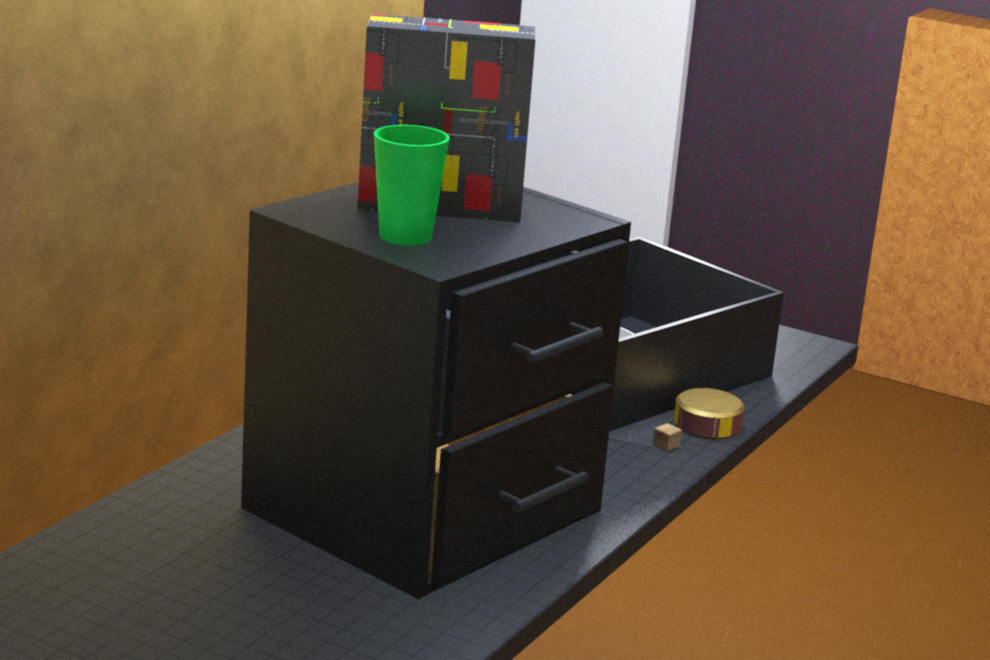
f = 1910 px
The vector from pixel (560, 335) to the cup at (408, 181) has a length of twenty-three centimetres.
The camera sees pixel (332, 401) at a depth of one hundred ninety-four centimetres.
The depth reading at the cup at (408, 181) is one hundred eighty-six centimetres.
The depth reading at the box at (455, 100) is one hundred ninety-four centimetres.
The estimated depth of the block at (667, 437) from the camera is two hundred thirty centimetres.
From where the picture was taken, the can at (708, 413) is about two hundred thirty-four centimetres away.
